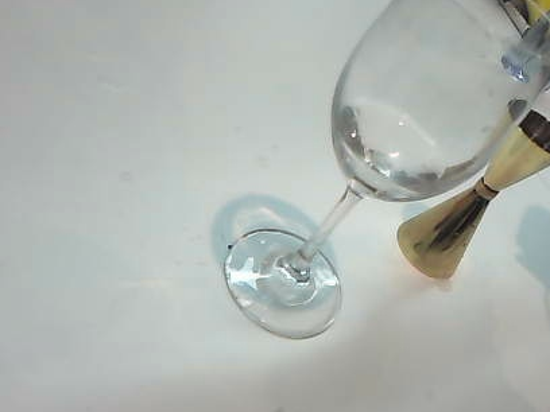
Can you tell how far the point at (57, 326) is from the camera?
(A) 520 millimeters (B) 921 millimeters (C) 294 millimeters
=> (C) 294 millimeters
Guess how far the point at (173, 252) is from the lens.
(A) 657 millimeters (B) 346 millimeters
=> (B) 346 millimeters
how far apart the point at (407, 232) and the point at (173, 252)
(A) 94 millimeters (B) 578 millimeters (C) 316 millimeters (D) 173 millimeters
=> (D) 173 millimeters
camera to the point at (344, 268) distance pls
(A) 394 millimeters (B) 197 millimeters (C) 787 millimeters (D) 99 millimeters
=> (A) 394 millimeters
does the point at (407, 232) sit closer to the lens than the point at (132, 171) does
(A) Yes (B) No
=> (B) No
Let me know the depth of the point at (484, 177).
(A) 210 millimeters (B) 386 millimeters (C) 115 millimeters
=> (B) 386 millimeters
